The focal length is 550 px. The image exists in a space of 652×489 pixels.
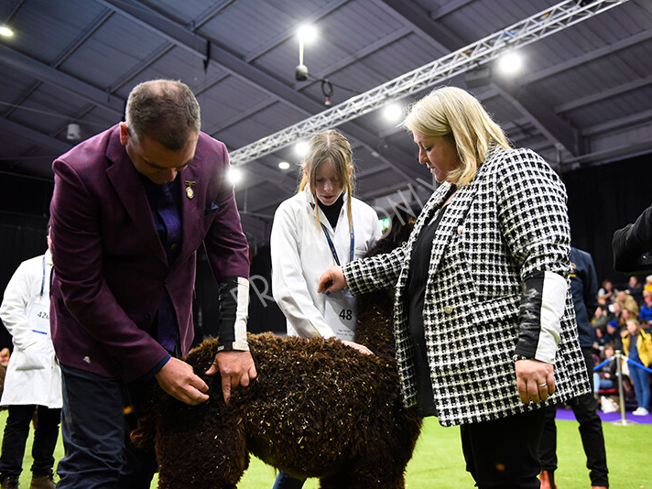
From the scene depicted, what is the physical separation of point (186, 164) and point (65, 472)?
1031 mm

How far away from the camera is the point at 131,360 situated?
1.74 m

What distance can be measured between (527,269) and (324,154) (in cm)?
107

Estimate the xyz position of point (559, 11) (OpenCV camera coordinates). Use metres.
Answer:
(3.77, -3.76, 8.68)

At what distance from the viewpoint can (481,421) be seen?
1.64m

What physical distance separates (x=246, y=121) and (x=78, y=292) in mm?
12608

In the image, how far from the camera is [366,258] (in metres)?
2.24

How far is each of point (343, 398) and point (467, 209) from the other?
2.50 feet

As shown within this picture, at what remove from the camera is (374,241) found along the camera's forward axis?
100 inches

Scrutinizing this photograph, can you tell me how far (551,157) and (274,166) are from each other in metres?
7.93

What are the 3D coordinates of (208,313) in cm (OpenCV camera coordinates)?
(-393, 231, 1834)

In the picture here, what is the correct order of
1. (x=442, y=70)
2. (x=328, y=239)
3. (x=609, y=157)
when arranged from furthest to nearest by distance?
(x=609, y=157) → (x=442, y=70) → (x=328, y=239)

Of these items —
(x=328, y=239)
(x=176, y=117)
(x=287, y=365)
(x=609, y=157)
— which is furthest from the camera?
(x=609, y=157)

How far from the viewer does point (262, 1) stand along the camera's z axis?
32.6 feet

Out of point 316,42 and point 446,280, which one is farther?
point 316,42

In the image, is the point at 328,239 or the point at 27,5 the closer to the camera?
the point at 328,239

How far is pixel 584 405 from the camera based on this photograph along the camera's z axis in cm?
372

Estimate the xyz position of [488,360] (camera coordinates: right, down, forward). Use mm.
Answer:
(492, 350, 1636)

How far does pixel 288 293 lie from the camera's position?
2257 mm

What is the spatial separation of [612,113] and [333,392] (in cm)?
1251

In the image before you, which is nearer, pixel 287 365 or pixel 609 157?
pixel 287 365

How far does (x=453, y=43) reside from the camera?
1017 cm

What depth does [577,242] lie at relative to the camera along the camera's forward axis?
12671 millimetres
